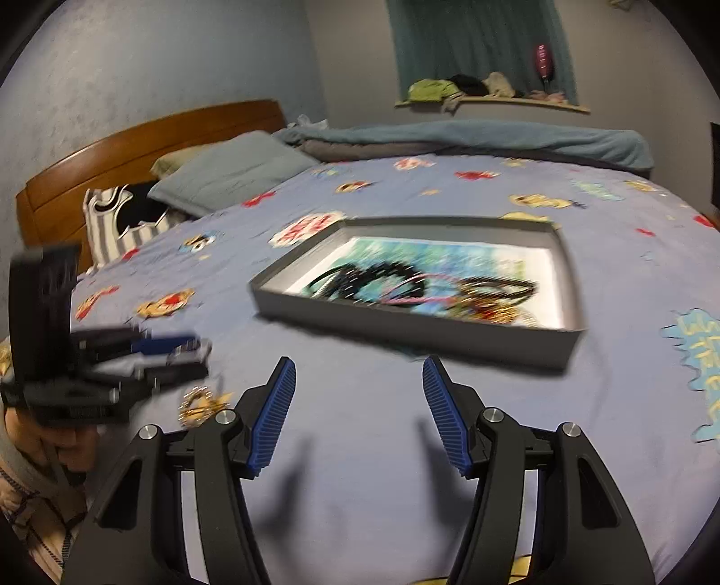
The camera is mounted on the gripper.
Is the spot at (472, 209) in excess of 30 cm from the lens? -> Yes.
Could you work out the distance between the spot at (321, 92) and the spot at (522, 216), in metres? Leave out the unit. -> 2.466
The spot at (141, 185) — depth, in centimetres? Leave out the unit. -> 81.3
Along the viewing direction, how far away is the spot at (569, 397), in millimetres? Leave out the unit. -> 122
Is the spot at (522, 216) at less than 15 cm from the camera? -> No.
